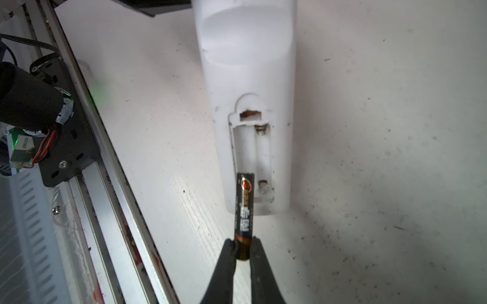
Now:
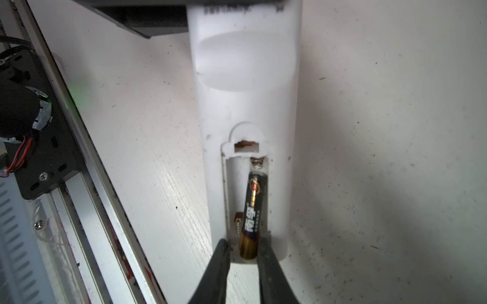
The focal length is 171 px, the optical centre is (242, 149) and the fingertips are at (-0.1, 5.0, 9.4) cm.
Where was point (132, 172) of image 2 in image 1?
[143, 160]
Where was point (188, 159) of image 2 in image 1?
[195, 145]
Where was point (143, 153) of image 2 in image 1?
[153, 141]
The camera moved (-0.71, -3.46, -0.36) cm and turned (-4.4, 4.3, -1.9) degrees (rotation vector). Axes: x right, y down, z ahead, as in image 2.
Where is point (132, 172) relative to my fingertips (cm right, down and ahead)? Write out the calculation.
In image 1: (143, 160)
Lens distortion: small
Without the rotation = (143, 160) rotated by (4.4, -4.3, 1.9) degrees = (125, 143)
Parallax in y = 143 − 172 = -29 px
Pixels from centre = 143 − 149 = -6 px
Depth = (focal length × move down − pixels from centre × move ahead) / parallax = (171 × (-3.46) − (-6) × (-0.36)) / (-29) = (-591.66 − 2.16) / (-29) = -593.82 / (-29) = 20.5 cm
Right of the camera ≈ -13.2 cm
Down from the camera ≈ 2.6 cm
From the fingertips = (right, down, depth) − fingertips = (-13.2, 2.6, 20.5) − (-0.1, 5.0, 9.4) = (-13.1, -2.4, 11.1) cm
Is that point where the fingertips would close? no
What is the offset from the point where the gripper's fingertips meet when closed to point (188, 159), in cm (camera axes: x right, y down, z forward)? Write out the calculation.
In image 1: (195, 145)
Lens distortion: small
Without the rotation = (195, 145) rotated by (4.4, -4.3, 1.9) degrees = (181, 130)
Parallax in y = 130 − 159 = -29 px
Pixels from centre = 130 − 149 = -19 px
Depth = (focal length × move down − pixels from centre × move ahead) / parallax = (171 × (-3.46) − (-19) × (-0.36)) / (-29) = (-591.66 − 6.84) / (-29) = -598.5 / (-29) = 20.6 cm
Right of the camera = (x − centre x) × depth / focal length = (188 − 242) × 20.6 / 171 = -6.5 cm
Down from the camera = (y − centre y) × depth / focal length = (159 − 149) × 20.6 / 171 = 1.2 cm
From the fingertips = (right, down, depth) − fingertips = (-6.5, 1.2, 20.6) − (-0.1, 5.0, 9.4) = (-6.4, -3.8, 11.2) cm
Is that point where the fingertips would close? no
